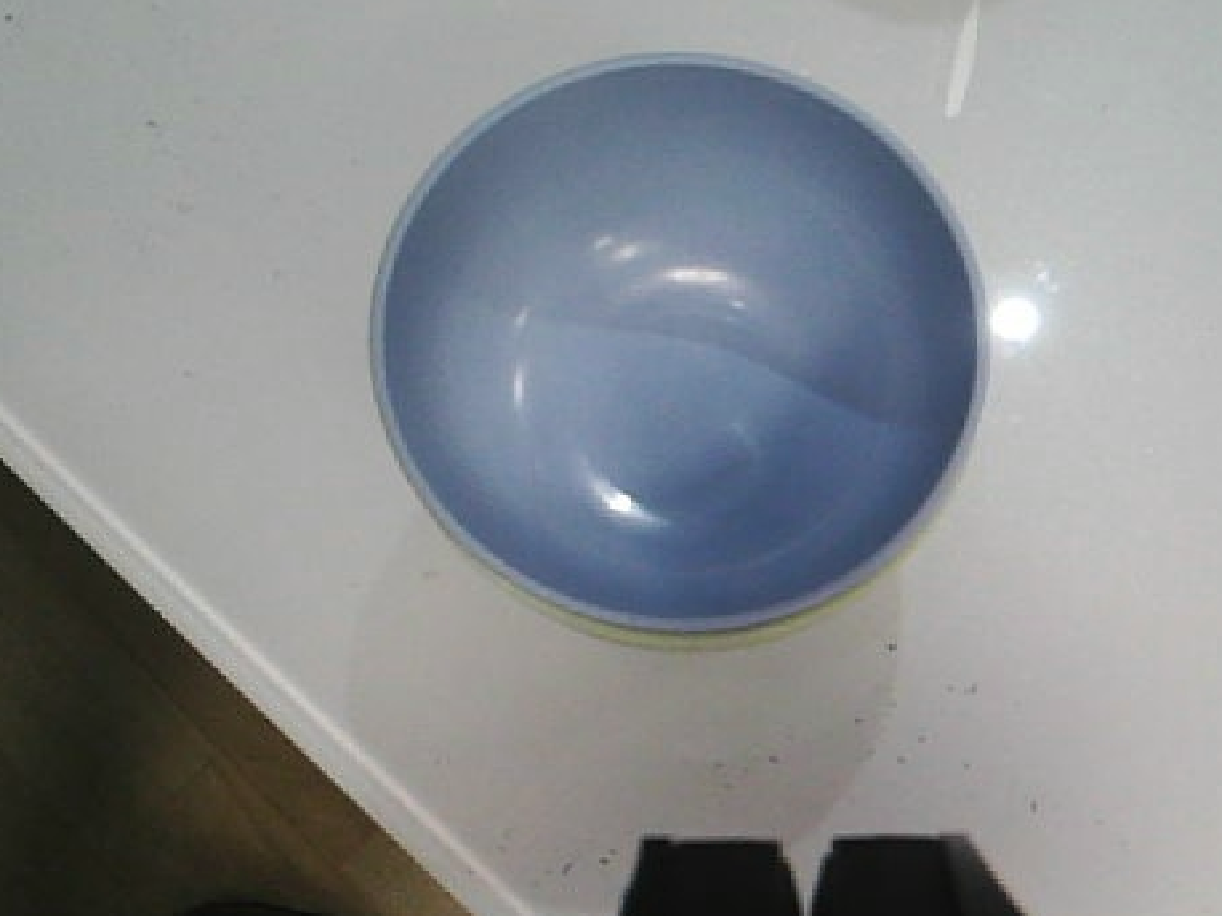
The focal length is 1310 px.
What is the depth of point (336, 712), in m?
0.332
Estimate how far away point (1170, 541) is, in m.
0.350
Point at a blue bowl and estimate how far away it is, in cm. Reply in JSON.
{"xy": [674, 320], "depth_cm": 34.2}
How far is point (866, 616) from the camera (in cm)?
34.2
